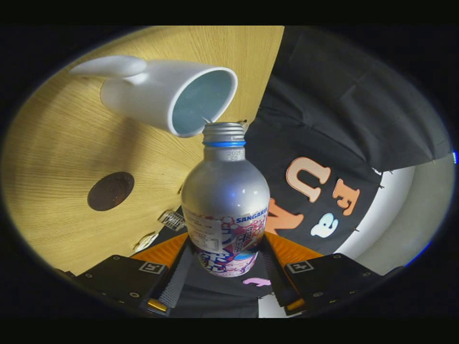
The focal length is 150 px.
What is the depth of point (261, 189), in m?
0.102
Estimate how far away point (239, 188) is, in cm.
9.4
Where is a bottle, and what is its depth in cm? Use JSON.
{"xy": [225, 189], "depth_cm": 9.3}
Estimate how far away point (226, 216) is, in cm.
9.4
